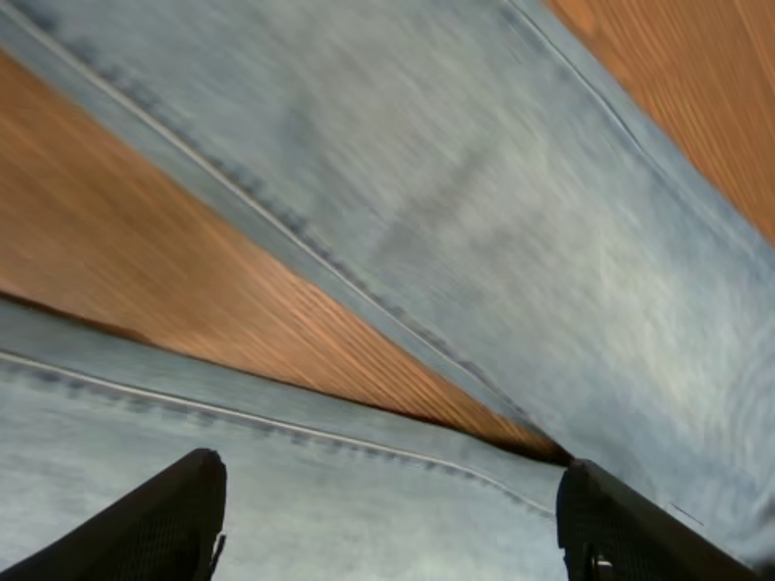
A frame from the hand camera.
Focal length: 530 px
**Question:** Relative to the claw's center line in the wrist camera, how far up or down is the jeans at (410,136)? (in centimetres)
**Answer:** up 2.8

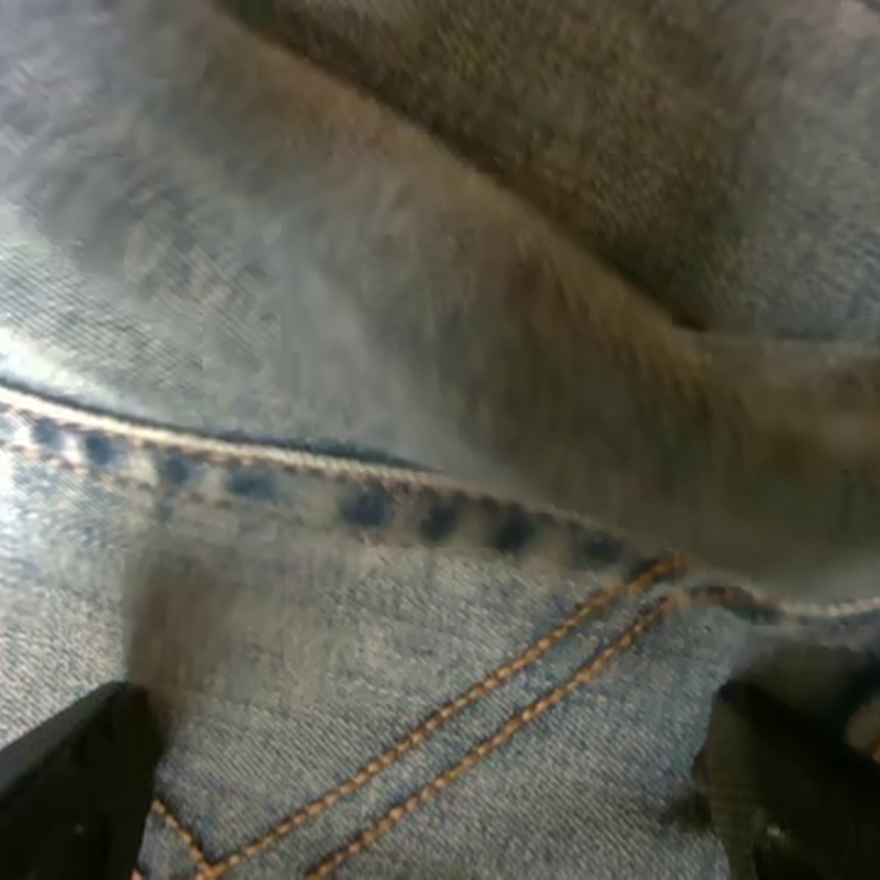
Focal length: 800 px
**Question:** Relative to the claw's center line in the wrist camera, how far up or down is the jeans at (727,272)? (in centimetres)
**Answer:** up 5.3

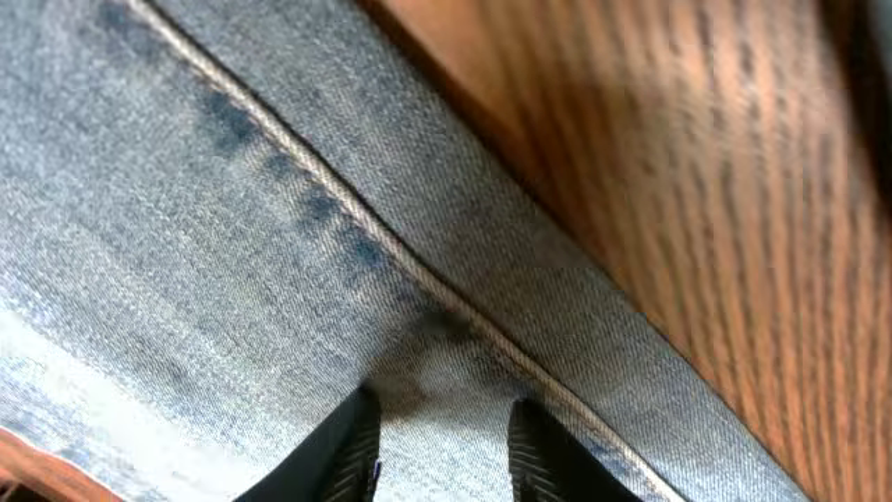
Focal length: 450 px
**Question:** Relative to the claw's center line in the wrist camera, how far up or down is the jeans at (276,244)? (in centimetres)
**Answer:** up 4.0

